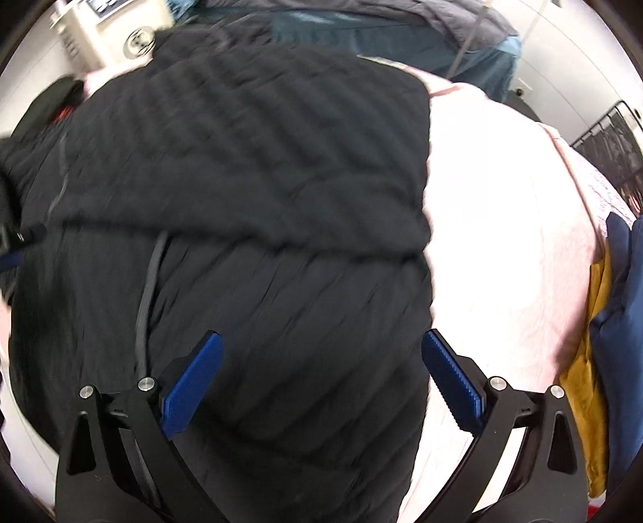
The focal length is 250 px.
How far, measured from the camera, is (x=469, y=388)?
6.6 centimetres

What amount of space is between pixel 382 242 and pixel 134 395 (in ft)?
0.630

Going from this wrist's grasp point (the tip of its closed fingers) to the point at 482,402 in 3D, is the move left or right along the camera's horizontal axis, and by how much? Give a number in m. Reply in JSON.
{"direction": "right", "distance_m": 0.053}

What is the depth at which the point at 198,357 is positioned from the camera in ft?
0.281

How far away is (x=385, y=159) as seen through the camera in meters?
0.211

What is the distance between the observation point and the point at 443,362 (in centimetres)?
8.9

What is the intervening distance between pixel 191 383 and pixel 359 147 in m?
0.219

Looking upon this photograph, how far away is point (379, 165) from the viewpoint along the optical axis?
0.210 m

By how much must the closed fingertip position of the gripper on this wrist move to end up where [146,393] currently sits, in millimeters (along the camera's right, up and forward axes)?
(-58, -7, -71)

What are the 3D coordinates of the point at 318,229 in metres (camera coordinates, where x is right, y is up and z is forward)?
(-0.001, 0.026, 0.196)

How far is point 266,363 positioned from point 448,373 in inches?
5.29

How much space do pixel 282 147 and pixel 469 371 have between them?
218 millimetres

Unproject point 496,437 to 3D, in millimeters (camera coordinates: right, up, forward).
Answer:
(48, -47, 40)

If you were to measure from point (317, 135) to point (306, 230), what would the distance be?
0.306 feet

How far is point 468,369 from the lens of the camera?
77mm

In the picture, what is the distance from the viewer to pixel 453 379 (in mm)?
80

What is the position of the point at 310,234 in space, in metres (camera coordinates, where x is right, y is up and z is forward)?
(-0.007, 0.022, 0.196)

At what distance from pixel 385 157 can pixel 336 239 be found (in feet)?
0.310

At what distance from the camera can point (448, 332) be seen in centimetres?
22.7

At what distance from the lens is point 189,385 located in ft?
0.244
